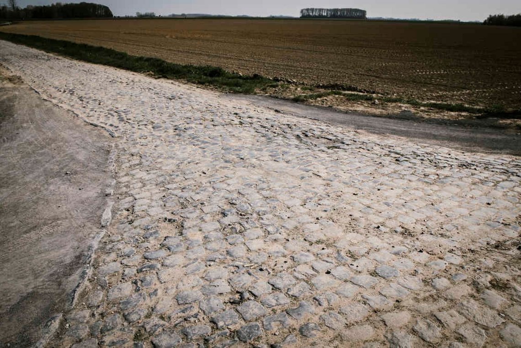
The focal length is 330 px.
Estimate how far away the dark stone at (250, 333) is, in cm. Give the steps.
Edges: (237, 337), (260, 327)
Real size: about 23.9 cm
Apparent size = sqrt((260 - 237)^2 + (337 - 327)^2) = 25 px
Depth = focal length * real size / apparent size = 330 * 23.9 / 25 = 315.5 cm
